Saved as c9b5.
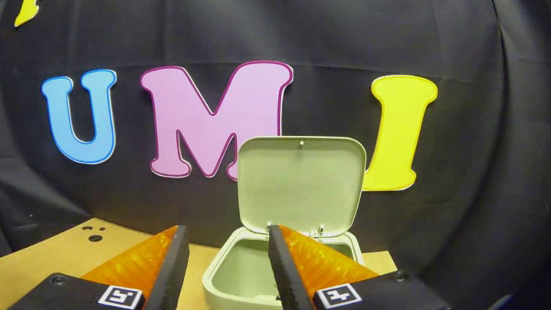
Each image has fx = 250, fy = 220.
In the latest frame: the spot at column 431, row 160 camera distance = 20.6 inches
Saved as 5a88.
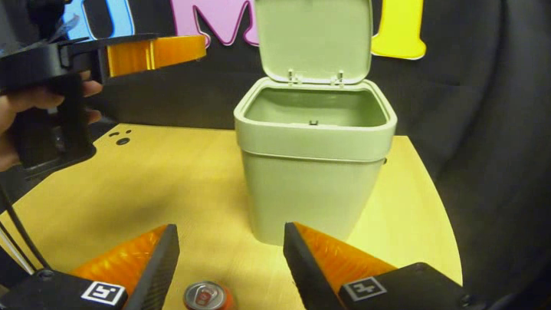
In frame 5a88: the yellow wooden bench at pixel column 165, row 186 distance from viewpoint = 22.0 inches
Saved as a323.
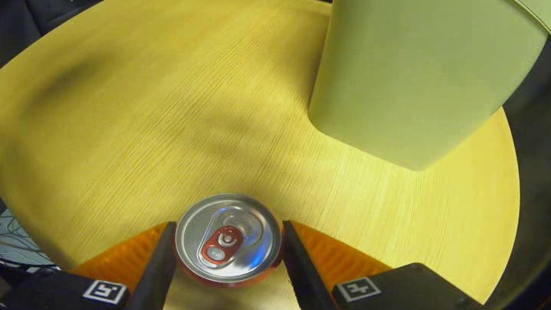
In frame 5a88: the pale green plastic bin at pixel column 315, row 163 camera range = 11.1 inches
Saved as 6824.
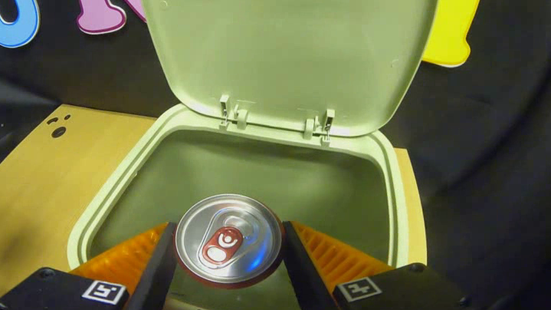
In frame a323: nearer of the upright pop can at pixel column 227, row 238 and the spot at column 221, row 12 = the upright pop can at pixel column 227, row 238
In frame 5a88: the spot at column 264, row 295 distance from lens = 12.8 inches
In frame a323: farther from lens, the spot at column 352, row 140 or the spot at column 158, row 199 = the spot at column 352, row 140
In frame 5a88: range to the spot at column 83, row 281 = 2.5 inches
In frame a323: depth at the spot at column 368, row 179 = 9.8 inches
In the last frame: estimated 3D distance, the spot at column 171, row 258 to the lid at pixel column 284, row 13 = 6.9 inches
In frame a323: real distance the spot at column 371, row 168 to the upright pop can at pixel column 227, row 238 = 7.4 inches
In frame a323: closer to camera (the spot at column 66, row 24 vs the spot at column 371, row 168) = the spot at column 371, row 168
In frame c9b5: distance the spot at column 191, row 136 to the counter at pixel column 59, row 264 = 24.4 inches
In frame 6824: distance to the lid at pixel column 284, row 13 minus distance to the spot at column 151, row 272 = 1.5 inches
